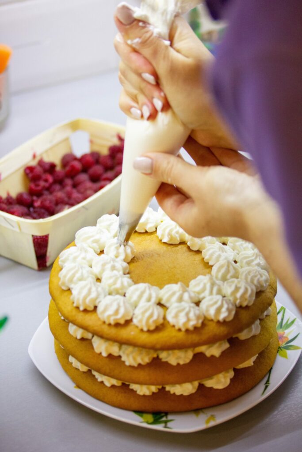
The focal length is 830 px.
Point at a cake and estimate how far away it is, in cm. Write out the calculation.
Pixel: (162, 316)
Endpoints: (52, 298), (277, 334)
Span in the image = √((277 − 52)² + (334 − 298)²) = 228 px
Real span ≈ 20.2 cm
Depth = focal length × real span / span in the image = 830 × 20.2 / 228 = 73.5 cm
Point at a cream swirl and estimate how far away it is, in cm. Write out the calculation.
Pixel: (176, 295)
Endpoints: (159, 295), (196, 295)
Span in the image = 196 − 159 = 37 px
Real span ≈ 3.3 cm
Depth = focal length × real span / span in the image = 830 × 3.3 / 37 = 74.0 cm
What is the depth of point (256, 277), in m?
0.745
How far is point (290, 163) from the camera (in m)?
0.534
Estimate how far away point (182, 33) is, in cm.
68.6
